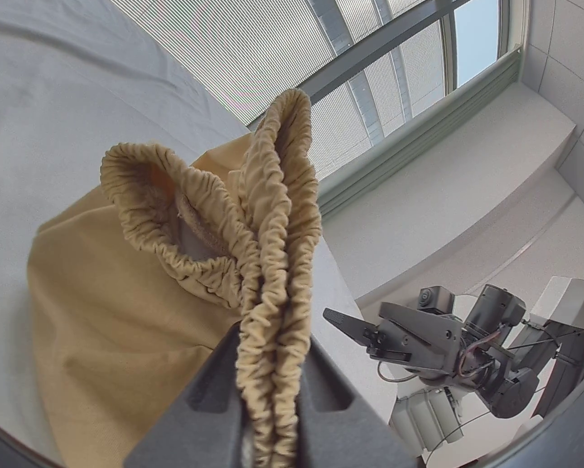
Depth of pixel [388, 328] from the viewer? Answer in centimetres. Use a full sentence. Pixel [388, 328] sits 26.7 cm from the camera.
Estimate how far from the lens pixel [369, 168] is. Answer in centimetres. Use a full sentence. The camera sees pixel [369, 168] at a depth of 184.1 cm.
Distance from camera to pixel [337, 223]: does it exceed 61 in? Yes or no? Yes.
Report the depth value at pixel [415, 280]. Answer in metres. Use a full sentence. Pixel [415, 280] sits 2.353 m from the camera.
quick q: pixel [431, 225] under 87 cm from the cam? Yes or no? No.
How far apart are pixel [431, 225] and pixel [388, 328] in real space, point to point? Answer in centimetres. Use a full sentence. The estimated distance from pixel [388, 328] to pixel [431, 225] is 192.4 cm.
